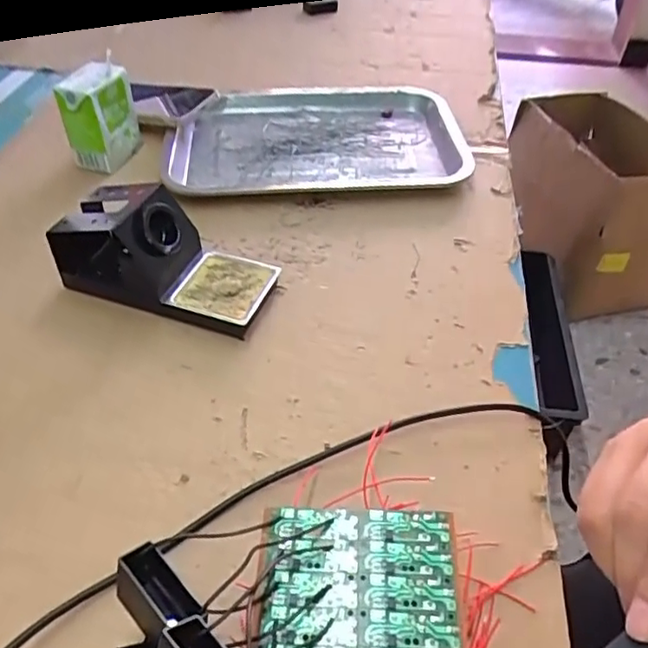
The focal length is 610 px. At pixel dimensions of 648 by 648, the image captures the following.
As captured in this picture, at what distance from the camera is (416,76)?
0.80 metres

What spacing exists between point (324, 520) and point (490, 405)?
0.519ft

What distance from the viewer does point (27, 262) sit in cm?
58.1

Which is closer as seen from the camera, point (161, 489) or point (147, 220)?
point (161, 489)

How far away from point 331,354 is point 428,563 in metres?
0.19

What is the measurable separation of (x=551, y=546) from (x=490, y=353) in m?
0.15

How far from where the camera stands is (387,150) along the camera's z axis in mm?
645

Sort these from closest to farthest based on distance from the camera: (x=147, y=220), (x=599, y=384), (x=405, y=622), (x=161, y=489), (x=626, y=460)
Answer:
(x=626, y=460)
(x=405, y=622)
(x=161, y=489)
(x=147, y=220)
(x=599, y=384)

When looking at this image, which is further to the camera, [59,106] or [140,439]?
[59,106]

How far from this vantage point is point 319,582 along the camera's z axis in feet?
0.94

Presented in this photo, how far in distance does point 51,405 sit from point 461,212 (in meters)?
0.39

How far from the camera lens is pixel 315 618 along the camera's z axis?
0.903ft

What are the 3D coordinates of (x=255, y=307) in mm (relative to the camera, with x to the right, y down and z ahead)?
(-53, -13, 467)

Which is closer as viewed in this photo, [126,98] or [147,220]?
[147,220]

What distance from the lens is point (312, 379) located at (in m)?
0.43

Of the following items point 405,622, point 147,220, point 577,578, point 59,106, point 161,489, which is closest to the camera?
point 405,622

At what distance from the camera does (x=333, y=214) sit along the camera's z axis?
0.56 metres

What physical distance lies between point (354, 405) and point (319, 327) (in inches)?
2.94

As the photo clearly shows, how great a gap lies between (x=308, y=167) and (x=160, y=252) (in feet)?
0.74

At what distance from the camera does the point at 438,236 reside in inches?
21.50

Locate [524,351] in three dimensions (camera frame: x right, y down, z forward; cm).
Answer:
(15.1, 2.1, 45.8)

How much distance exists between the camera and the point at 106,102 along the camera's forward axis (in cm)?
57.9

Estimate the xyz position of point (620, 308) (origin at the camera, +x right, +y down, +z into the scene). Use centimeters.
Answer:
(76.1, -3.9, 156.2)
